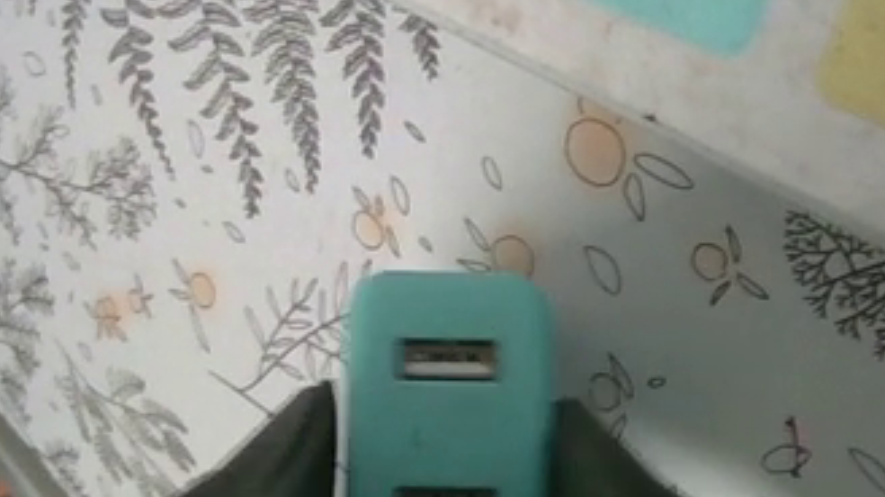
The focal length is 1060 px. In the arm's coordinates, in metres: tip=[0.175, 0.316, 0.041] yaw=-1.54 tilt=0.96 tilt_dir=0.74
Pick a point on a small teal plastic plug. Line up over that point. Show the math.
Small teal plastic plug: at (449, 436)
Where the gripper would land: (571, 375)
Error right in the image ≈ 0.015 m (as if seen from straight overhead; perspective puts the point's pixel left of the landing spot)
Error up in the image ≈ 0.006 m (as if seen from straight overhead; perspective puts the point's pixel below the landing spot)
Image right, in the arm's axes = (cos(yaw), sin(yaw)) = (cos(-1.54), sin(-1.54)) = (0.031, -1.000)
Image up, in the arm's axes = (-sin(yaw), cos(yaw)) = (1.000, 0.031)
Move = error right · image right + error up · image up = 0.015 · (0.031, -1.000) + 0.006 · (1.000, 0.031) = (0.006, -0.015) m
Target = tip + move = (0.175, 0.316) + (0.006, -0.015) = (0.181, 0.301) m
Length of the move = √(0.006² + (-0.015)²) = 0.016 m
Lined up before moving (within 0.02 m)? 0.016 < 0.02, so yes
